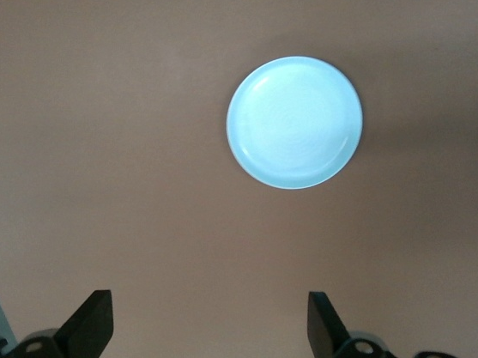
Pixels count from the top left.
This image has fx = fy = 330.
The depth of the blue plate at (x=293, y=119) is 47.8 centimetres.
Centering the tool tip on the blue plate at (x=293, y=119) calls for a sideways translation of 10.0 centimetres to the right.
In the gripper's frame, the blue plate at (x=293, y=119)'s up/down displacement from the approach line is 12.6 centimetres up.
